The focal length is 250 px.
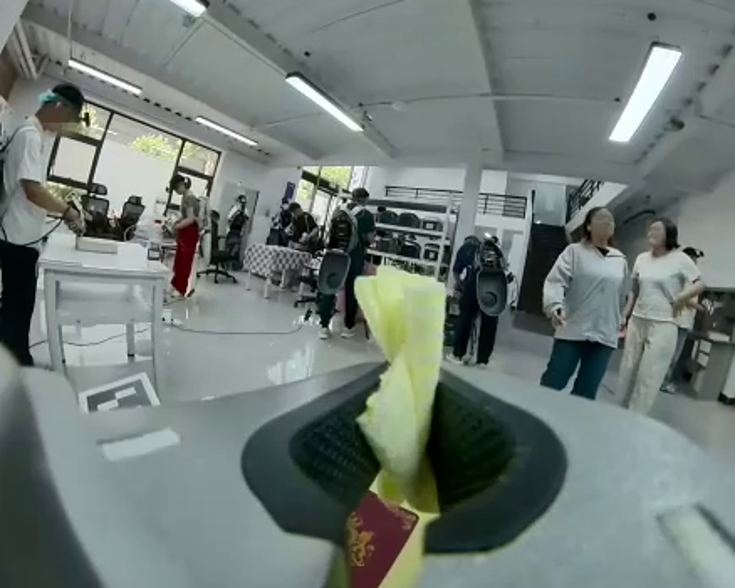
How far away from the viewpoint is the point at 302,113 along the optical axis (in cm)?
290.5

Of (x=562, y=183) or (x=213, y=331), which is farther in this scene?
(x=562, y=183)

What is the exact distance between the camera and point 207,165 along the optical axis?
15.062ft

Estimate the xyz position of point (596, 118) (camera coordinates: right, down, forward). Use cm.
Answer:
(230.6, -169.0, 150.3)

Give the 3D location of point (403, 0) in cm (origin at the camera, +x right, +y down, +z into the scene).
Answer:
(15.4, -197.8, 100.7)

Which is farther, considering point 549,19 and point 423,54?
point 423,54

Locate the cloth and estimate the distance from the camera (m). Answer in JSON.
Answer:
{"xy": [403, 367], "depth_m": 0.090}

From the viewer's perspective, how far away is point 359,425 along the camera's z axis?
0.275 feet

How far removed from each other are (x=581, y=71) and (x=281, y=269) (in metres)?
4.289

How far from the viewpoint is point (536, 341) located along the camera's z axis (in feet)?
10.122

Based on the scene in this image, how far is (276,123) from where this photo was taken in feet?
10.828

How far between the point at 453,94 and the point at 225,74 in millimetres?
2702

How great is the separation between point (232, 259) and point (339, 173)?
2491 millimetres

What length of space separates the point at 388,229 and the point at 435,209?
749mm

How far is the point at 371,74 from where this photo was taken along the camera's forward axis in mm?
1960

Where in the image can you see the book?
(376, 561)

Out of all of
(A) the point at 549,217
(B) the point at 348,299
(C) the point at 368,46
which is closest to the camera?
(C) the point at 368,46

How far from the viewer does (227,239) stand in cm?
419.6

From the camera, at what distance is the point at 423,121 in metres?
2.643
